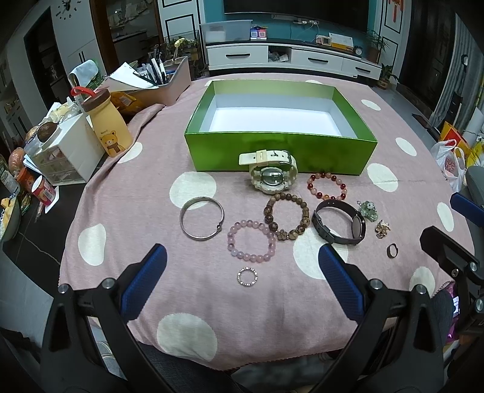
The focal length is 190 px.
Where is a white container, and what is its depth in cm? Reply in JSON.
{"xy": [232, 32], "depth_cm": 128.5}
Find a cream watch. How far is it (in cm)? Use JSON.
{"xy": [276, 163], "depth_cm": 22.0}
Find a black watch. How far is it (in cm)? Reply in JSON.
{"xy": [358, 227], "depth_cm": 19.4}
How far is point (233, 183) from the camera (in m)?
0.270
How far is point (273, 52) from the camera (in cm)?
150.2
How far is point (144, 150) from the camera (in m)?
0.332
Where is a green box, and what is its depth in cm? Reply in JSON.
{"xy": [239, 116], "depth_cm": 37.4}
